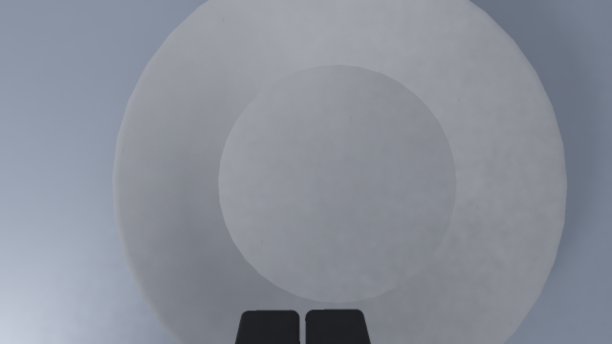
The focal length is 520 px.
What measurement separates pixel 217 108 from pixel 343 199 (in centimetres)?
7.2

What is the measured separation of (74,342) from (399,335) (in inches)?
5.85

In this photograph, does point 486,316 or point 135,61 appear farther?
point 135,61

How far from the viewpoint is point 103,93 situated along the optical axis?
0.813ft

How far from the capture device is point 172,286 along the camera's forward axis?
0.225 m

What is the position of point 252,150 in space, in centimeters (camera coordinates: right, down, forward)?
(-2.5, -1.0, 24.4)

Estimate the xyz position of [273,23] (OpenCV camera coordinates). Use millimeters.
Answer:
(-15, -67, 236)

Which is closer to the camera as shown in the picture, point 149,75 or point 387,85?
point 149,75

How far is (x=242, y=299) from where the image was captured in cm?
23.5

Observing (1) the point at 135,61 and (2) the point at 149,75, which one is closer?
(2) the point at 149,75

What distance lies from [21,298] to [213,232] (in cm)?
9.5

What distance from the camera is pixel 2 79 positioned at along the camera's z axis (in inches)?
9.74

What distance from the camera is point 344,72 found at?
0.246 m

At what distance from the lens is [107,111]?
24.7 centimetres

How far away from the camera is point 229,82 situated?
240 millimetres

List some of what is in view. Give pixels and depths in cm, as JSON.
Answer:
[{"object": "plate", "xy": [340, 171], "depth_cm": 24.4}]

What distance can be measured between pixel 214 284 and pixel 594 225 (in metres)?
0.180

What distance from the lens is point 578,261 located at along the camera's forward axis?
0.247 meters
